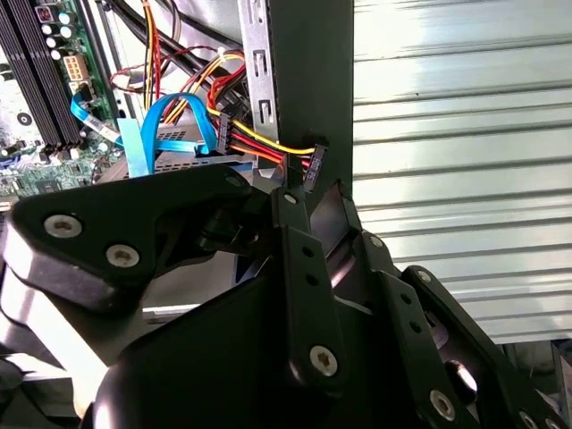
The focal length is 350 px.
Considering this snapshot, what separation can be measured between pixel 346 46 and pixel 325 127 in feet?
0.121

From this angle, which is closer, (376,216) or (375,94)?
(375,94)

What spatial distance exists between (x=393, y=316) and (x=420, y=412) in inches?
0.99

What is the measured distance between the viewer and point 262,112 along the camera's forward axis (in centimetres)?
17.3

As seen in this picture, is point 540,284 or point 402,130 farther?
point 540,284

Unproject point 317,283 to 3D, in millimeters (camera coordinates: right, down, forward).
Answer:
(8, 17, 85)

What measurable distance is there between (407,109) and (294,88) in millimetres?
224

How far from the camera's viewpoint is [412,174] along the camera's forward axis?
387 millimetres

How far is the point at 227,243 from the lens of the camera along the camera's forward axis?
0.117 meters

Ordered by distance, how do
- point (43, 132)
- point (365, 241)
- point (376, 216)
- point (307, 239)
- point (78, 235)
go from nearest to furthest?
point (78, 235)
point (307, 239)
point (365, 241)
point (43, 132)
point (376, 216)

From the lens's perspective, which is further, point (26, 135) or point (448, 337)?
point (26, 135)

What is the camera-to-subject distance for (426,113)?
0.351m

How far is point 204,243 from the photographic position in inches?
4.39

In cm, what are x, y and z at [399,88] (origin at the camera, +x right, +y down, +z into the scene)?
(11.1, -11.9, 33.8)

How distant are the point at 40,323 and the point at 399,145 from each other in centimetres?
35.5

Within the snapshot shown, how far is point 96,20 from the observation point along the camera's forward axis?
0.292 meters

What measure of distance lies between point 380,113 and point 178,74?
7.69 inches

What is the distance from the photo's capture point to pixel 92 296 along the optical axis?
68 millimetres

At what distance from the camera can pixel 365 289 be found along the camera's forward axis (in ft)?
0.353

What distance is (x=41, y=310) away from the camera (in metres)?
0.069

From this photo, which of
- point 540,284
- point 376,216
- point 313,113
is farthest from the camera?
point 540,284

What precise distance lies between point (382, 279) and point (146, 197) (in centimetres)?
6.8

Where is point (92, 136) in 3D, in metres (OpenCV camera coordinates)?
(-0.183, -0.073, 0.333)
